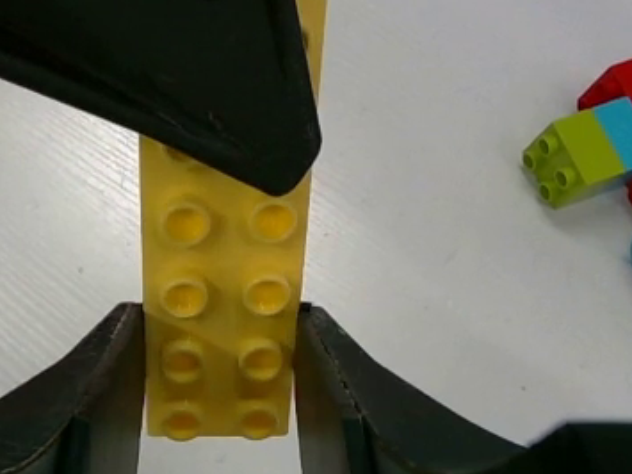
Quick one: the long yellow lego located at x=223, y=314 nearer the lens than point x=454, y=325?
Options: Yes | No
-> Yes
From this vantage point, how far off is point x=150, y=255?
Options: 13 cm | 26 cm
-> 13 cm
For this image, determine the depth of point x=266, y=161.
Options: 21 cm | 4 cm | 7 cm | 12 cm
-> 12 cm
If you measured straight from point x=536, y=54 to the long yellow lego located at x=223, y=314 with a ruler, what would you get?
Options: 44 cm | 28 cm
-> 28 cm
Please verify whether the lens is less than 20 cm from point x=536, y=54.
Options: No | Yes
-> No
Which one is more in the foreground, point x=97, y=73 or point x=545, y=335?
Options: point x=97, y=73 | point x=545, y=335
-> point x=97, y=73
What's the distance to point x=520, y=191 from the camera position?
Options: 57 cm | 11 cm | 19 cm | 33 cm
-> 33 cm
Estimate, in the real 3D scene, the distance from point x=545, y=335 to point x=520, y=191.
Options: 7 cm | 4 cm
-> 7 cm
